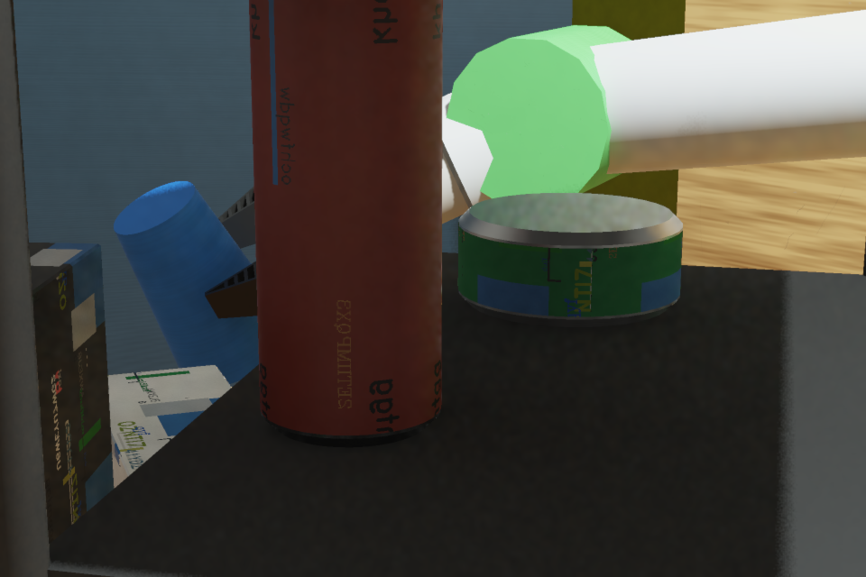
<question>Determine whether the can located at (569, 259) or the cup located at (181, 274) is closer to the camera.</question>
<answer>The closer one is the can.</answer>
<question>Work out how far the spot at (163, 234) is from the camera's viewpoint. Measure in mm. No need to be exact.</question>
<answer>That's 879 millimeters.</answer>
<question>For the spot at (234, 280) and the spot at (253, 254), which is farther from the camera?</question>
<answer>The spot at (253, 254) is more distant.</answer>
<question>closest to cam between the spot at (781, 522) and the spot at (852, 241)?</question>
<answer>Pretty sure it's the spot at (781, 522).</answer>
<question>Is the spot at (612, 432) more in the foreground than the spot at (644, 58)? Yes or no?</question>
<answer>yes</answer>
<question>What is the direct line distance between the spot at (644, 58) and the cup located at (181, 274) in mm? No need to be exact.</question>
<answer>My estimate is 297 millimeters.</answer>
